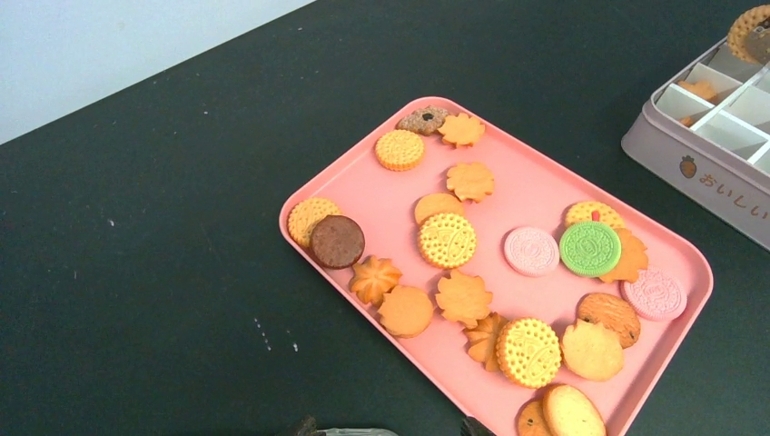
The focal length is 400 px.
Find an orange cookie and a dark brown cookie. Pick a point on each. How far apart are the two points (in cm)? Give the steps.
Orange cookie: at (468, 176), depth ≈ 35.5 cm
Dark brown cookie: at (338, 241), depth ≈ 31.8 cm
Gap in the image plane ≈ 12.6 cm
Depth gap = 35.5 − 31.8 = 3.7 cm
Straight-line distance = √(gap in the image plane² + depth gap²) = √(12.6² + 3.7²) = 13.1 cm
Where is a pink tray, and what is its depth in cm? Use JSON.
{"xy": [375, 193], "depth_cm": 36.7}
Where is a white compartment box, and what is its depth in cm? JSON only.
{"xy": [698, 140], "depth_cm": 31.3}
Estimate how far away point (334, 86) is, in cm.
45.2
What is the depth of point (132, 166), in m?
0.41
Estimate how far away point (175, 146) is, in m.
0.42
